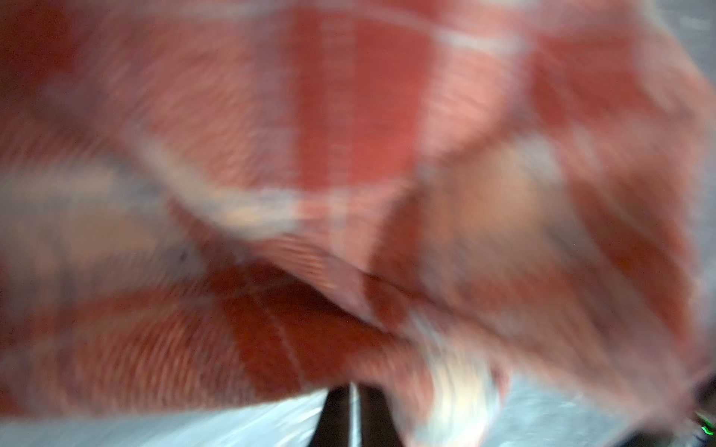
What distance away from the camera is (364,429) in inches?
2.41

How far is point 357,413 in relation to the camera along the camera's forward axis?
0.235 feet

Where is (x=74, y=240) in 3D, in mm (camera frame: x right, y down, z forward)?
(-72, 5, 64)

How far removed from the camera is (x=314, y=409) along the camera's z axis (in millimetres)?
108

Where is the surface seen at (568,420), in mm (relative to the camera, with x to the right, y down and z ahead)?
(151, 132, 178)

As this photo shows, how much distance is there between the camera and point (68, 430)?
77mm

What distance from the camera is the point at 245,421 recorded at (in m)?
0.098

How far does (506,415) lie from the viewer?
0.156 meters

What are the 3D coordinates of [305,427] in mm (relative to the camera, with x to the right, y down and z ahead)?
(-21, 83, 109)

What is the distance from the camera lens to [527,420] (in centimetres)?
16.3

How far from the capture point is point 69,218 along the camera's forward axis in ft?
0.205

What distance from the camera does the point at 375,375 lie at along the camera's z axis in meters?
0.080
